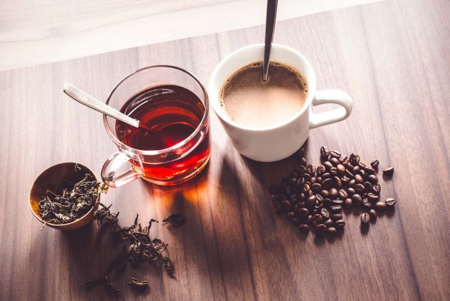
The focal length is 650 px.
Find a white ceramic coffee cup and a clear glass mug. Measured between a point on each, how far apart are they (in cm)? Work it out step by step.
White ceramic coffee cup: pixel (291, 127), depth ~ 50.2 cm
Clear glass mug: pixel (165, 158), depth ~ 51.5 cm
Gap across the image ~ 10.2 cm
Depth gap = 51.5 - 50.2 = 1.3 cm
Straight-line distance = sqrt(gap across the image**2 + depth gap**2) = sqrt(10.2**2 + 1.3**2) = 10.3 cm
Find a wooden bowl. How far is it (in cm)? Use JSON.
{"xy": [54, 185], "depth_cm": 55.5}
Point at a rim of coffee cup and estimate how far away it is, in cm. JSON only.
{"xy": [241, 52], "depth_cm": 53.2}
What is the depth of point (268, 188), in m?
0.56
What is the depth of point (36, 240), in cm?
56.3
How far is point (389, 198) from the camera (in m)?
0.54
